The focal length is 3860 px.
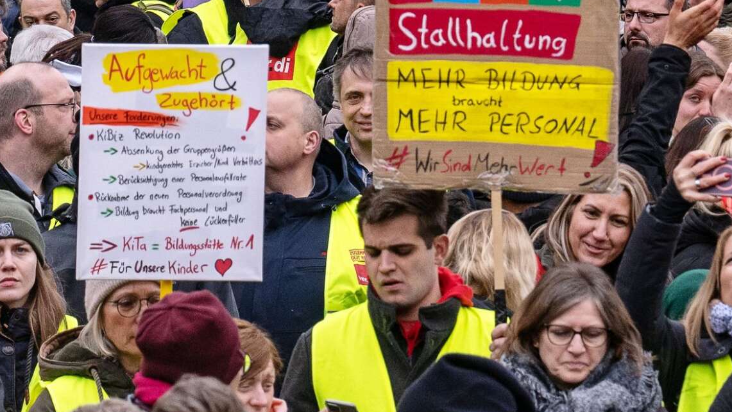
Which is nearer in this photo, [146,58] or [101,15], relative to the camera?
[146,58]

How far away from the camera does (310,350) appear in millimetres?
11658

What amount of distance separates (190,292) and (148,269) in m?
0.18

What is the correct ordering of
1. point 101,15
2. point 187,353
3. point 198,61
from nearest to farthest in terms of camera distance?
point 187,353, point 198,61, point 101,15

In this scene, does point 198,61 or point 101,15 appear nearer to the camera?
point 198,61

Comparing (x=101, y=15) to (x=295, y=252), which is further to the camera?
(x=101, y=15)

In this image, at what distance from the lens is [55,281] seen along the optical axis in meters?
13.5

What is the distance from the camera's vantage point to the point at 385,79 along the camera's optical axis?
11.6 metres

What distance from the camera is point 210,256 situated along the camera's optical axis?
38.8 ft

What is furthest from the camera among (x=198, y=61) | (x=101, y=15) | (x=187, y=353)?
(x=101, y=15)

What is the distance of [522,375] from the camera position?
34.3 feet

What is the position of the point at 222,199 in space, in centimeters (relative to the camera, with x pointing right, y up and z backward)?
(-44, 2, -1183)

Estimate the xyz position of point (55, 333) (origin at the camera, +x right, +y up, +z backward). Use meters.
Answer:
(-1.02, -0.42, -12.73)

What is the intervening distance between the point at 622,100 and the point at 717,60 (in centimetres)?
165

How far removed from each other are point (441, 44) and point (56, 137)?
3.59 m

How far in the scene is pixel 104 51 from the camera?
38.8 feet

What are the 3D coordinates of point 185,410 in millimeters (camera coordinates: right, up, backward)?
(-400, -454, -8574)

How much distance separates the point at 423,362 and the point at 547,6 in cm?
113

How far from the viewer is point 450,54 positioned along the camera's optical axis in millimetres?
11576

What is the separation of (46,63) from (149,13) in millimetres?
4892

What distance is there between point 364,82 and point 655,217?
3.72 metres

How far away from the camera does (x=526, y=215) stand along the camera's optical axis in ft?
48.2

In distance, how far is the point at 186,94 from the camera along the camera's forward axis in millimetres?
11864
